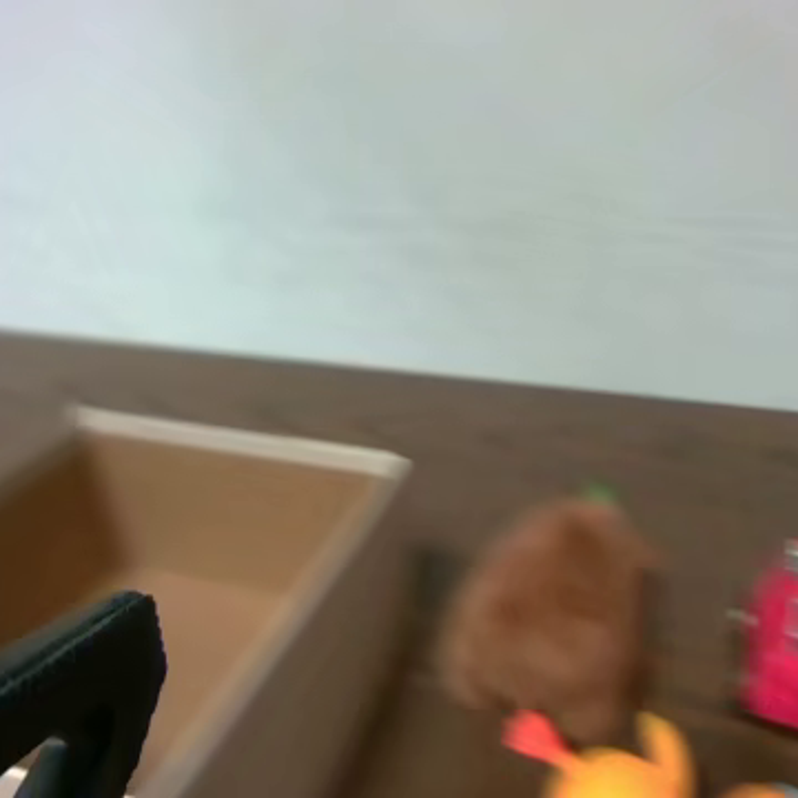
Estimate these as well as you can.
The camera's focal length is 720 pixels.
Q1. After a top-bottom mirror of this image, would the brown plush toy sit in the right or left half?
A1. right

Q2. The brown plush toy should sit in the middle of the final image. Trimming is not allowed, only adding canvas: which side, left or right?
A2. right

